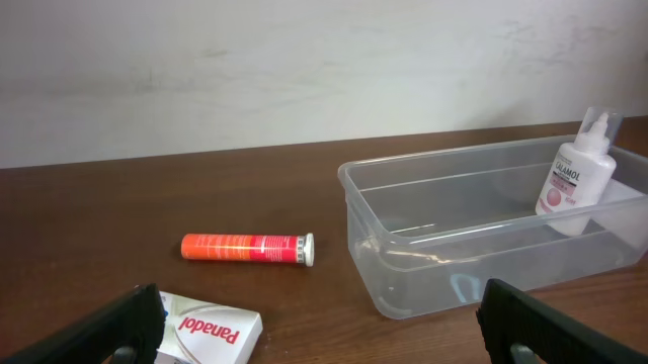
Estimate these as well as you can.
Q: In the picture, do the jaws of the gripper sit to the left or to the right of the box near (473, 234)?
A. left B. right
A: A.
Q: Tell me if the gripper is on the right or left side of the white spray bottle near (583, 166) as shown in the photo.
A. left B. right
A: A.
Q: In image coordinates, must the white spray bottle near (583, 166) move up or down to reach the box near (473, 234)?
A. up B. down
A: B.
